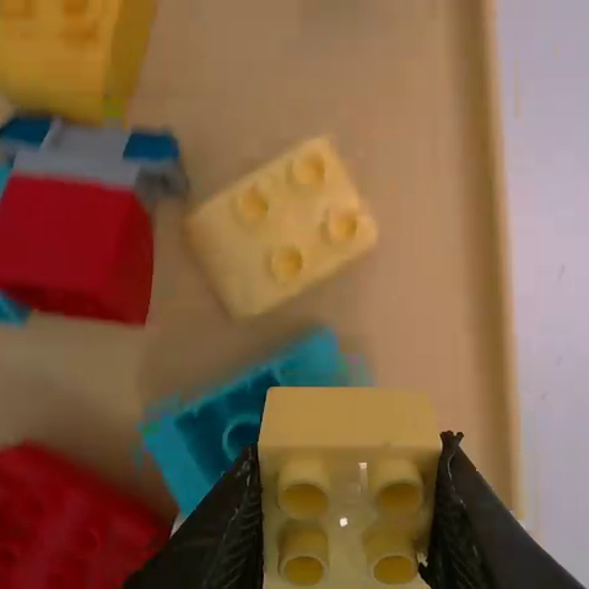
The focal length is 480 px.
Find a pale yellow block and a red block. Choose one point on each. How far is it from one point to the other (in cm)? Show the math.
Pale yellow block: pixel (271, 236), depth ≈ 12.8 cm
Red block: pixel (66, 248), depth ≈ 11.6 cm
Offset across the image ≈ 4.9 cm
Depth offset = 12.8 − 11.6 = 1.2 cm
Distance = √(offset across the image² + depth offset²) = √(4.9² + 1.2²) = 5.0 cm
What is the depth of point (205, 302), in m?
0.149
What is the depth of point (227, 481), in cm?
7.6
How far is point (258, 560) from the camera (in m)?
0.088
